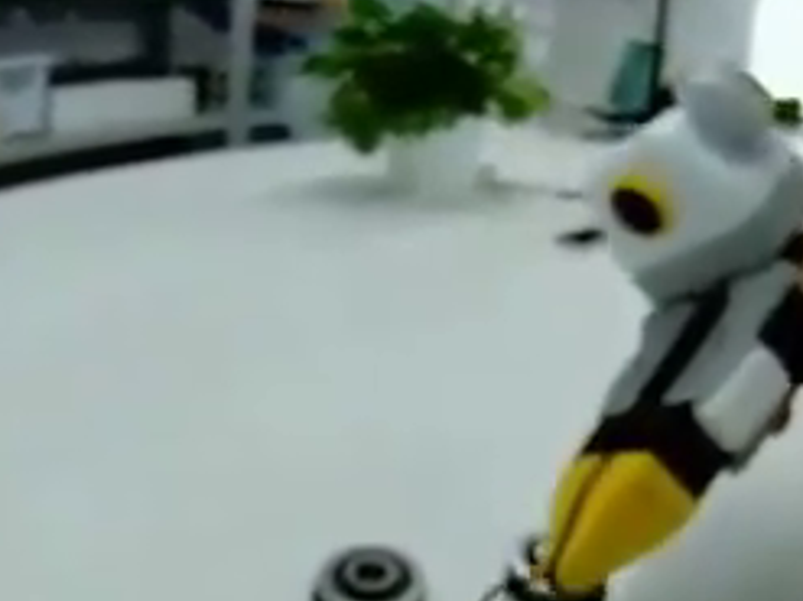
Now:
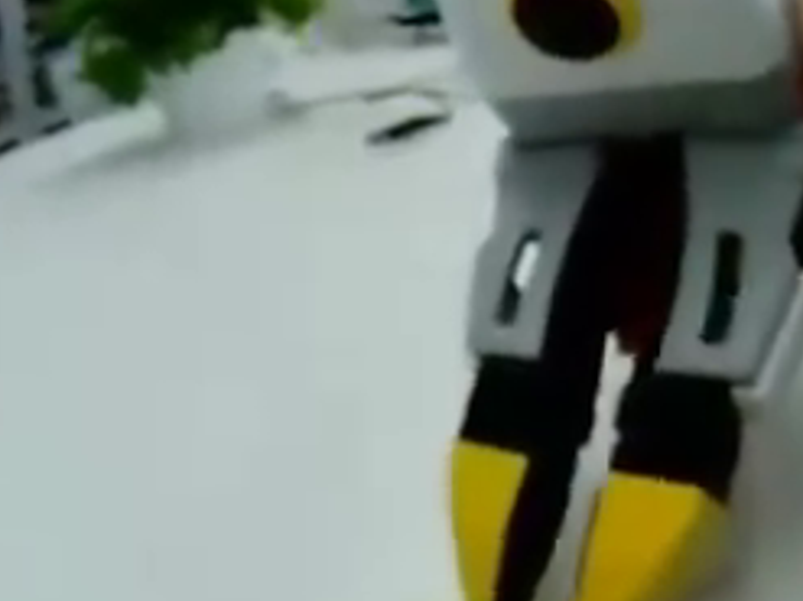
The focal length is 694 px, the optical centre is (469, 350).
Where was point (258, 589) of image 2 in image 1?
[447, 507]
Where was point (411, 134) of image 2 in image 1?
[588, 242]
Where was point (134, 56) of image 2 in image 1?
[377, 115]
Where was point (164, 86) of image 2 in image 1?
[397, 145]
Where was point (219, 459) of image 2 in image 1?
[431, 438]
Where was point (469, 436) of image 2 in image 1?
[584, 452]
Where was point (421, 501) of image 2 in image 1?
[545, 488]
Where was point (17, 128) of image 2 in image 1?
[228, 118]
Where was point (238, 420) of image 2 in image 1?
[444, 420]
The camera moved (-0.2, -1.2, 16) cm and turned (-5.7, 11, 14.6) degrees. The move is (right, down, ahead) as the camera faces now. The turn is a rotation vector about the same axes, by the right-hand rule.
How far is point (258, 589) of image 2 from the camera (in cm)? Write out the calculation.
Same point in image 1: (447, 507)
Lens distortion: too large to triangulate
Estimated depth ≈ 17.2 cm
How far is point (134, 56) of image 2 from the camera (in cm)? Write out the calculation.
Same point in image 1: (377, 115)
Lens distortion: too large to triangulate
Estimated depth ≈ 67.1 cm
